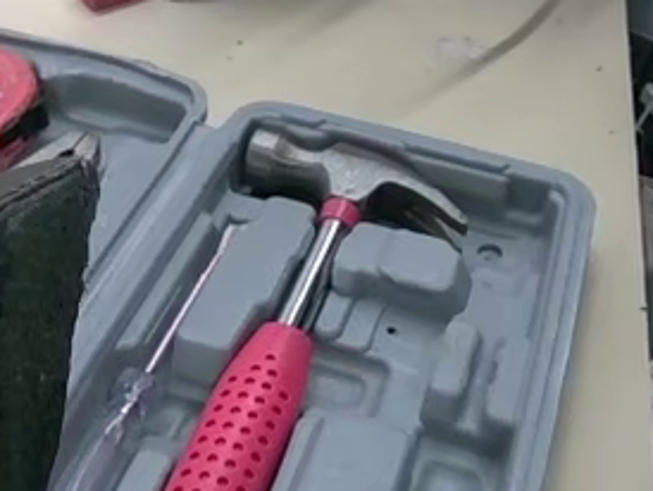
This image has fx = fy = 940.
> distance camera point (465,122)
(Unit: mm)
349 mm
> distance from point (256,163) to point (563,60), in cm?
15.2 cm
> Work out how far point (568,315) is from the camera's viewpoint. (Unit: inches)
10.2 in
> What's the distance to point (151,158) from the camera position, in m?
0.293 m
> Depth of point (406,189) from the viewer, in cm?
28.6 cm
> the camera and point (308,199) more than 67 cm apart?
nope
